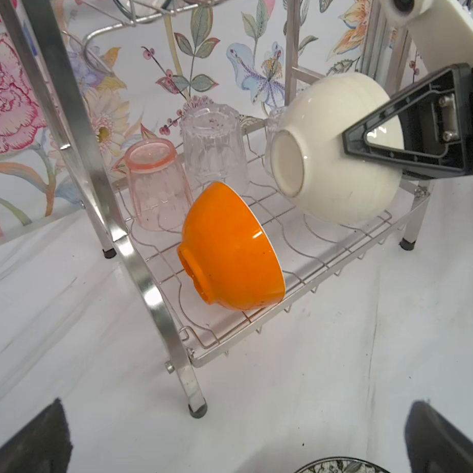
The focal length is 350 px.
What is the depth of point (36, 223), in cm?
54.0
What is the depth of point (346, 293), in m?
0.388
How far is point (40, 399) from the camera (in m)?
0.324
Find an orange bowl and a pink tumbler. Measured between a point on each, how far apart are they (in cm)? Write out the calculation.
Orange bowl: at (230, 247), depth ≈ 25.9 cm
Pink tumbler: at (156, 184), depth ≈ 35.9 cm
Offset in the image plane ≈ 9.7 cm
Depth offset = 35.9 - 25.9 = 10.0 cm
Distance = sqrt(offset in the image plane^2 + depth offset^2) = sqrt(9.7^2 + 10.0^2) = 13.9 cm
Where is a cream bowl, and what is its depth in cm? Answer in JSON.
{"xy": [331, 152], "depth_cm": 24.1}
